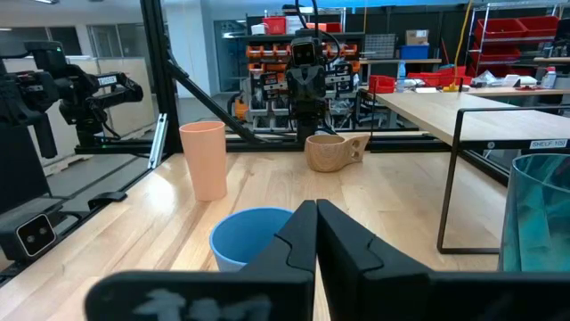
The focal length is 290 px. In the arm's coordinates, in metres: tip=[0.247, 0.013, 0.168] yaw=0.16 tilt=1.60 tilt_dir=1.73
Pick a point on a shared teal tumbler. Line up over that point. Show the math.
Shared teal tumbler: pixel (535, 244)
Where the gripper would land: below the picture
Gap right in the picture ≈ 0.161 m
Gap up in the picture ≈ 0.072 m
Picture right, in the arm's axes = (cos(yaw), sin(yaw)) = (cos(0.16), sin(0.16)) = (0.987, 0.159)
Picture up, in the arm's axes = (-sin(yaw), cos(yaw)) = (-0.159, 0.987)
Move = gap right × picture right + gap up × picture up = 0.161 × (0.987, 0.159) + 0.072 × (-0.159, 0.987) = (0.147, 0.097) m
Goal = tip + move = (0.247, 0.013) + (0.147, 0.097) = (0.394, 0.110) m
Length of the move = √(0.147² + 0.097²) = 0.176 m
Lined up before moving (within 0.02 m)? 0.176 ≥ 0.02, so no
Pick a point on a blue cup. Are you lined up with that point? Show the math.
Blue cup: pixel (242, 234)
Where the gripper would land: below the picture
Gap right in the picture ≈ -0.054 m
Gap up in the picture ≈ 0.129 m
Picture right, in the arm's axes = (cos(yaw), sin(yaw)) = (cos(0.16), sin(0.16)) = (0.987, 0.159)
Picture up, in the arm's axes = (-sin(yaw), cos(yaw)) = (-0.159, 0.987)
Move = gap right × picture right + gap up × picture up = -0.054 × (0.987, 0.159) + 0.129 × (-0.159, 0.987) = (-0.074, 0.119) m
Goal = tip + move = (0.247, 0.013) + (-0.074, 0.119) = (0.173, 0.132) m
Length of the move = √((-0.074)² + 0.119²) = 0.140 m
Lined up (within 0.02 m)? 0.140 ≥ 0.02, so no
